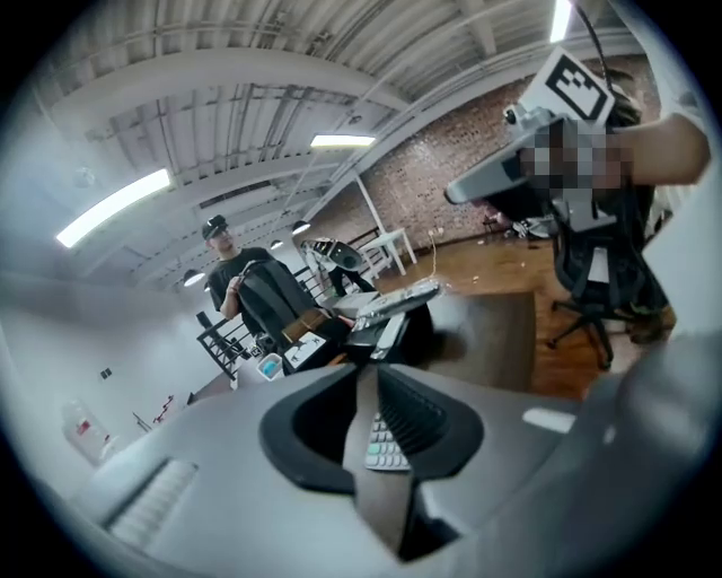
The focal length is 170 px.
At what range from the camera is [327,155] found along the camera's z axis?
2.995m

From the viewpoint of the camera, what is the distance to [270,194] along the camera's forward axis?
2.962 m

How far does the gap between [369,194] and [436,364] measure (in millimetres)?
4234

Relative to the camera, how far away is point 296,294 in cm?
81.9

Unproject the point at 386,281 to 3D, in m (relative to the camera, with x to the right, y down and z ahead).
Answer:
(0.486, -0.046, 3.357)

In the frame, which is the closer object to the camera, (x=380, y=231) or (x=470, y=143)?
(x=470, y=143)

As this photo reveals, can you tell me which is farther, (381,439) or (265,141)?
(265,141)

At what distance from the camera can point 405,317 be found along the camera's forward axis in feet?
1.515

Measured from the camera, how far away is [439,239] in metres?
3.474

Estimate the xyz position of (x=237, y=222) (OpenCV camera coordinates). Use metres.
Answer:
(-2.923, -1.433, 3.340)

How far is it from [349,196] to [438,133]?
2547mm

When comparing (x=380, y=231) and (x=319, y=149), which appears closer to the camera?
(x=319, y=149)

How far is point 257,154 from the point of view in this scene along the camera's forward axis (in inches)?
78.17

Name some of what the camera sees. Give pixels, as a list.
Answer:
- calculator (387, 447)

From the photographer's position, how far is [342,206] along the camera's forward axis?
14.457 ft

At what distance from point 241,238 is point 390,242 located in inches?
174.12

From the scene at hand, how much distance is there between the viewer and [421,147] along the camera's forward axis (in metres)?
2.612

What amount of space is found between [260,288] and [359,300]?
1.535 feet
